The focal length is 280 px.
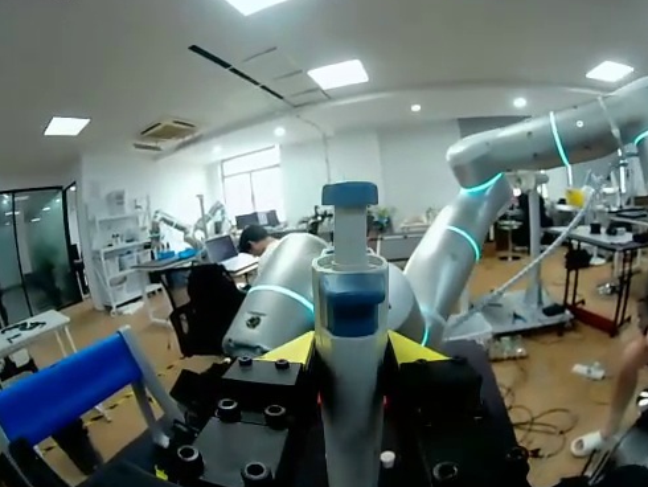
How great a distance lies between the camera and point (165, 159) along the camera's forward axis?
16.105 feet

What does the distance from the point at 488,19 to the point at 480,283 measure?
2.917 m

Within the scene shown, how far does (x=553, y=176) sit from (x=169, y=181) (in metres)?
7.669

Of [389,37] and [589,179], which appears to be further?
[589,179]

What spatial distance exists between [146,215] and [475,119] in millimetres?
6364

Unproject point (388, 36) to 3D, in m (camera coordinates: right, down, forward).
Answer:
(0.543, -1.883, 1.999)

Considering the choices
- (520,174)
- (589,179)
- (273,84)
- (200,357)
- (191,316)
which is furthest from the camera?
(589,179)

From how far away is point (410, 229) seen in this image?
3418 mm

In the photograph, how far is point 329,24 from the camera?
5.833 feet

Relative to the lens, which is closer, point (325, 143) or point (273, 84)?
point (273, 84)

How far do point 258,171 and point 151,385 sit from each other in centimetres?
565.1

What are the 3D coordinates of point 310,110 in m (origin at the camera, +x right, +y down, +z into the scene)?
(-0.228, -1.902, 3.720)

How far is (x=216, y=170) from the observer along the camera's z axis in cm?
579.5

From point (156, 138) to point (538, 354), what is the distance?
5314 mm

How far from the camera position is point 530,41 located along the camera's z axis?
1668mm

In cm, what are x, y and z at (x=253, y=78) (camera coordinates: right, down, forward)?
(-80.9, -176.8, 261.1)

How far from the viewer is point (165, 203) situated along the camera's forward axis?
15.975ft

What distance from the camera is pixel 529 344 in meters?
1.555

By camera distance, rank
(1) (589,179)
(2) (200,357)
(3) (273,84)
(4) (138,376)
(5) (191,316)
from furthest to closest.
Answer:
(1) (589,179), (3) (273,84), (2) (200,357), (5) (191,316), (4) (138,376)

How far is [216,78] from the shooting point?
7.931ft

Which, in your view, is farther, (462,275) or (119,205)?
(119,205)

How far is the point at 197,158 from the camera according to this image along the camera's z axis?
209.23 inches

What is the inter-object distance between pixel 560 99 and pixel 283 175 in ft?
17.643
